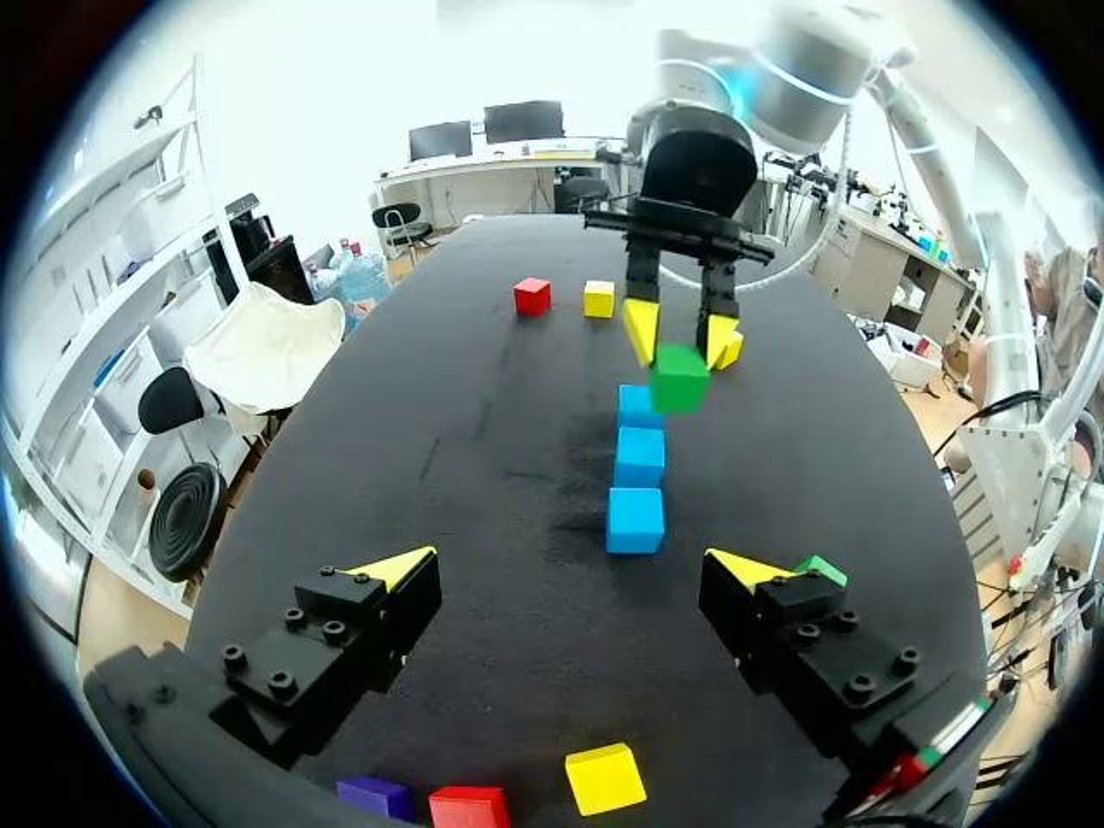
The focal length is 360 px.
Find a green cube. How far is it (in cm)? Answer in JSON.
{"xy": [680, 371], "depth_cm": 20.0}
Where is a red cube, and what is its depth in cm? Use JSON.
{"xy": [530, 292], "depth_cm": 37.4}
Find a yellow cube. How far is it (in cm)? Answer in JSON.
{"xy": [599, 292], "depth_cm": 37.0}
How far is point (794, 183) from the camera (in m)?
1.660
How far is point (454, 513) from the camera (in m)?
0.232
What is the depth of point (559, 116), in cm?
207.6
